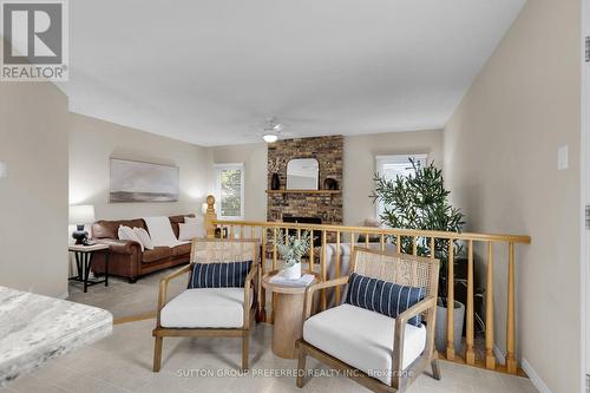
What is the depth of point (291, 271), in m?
2.345
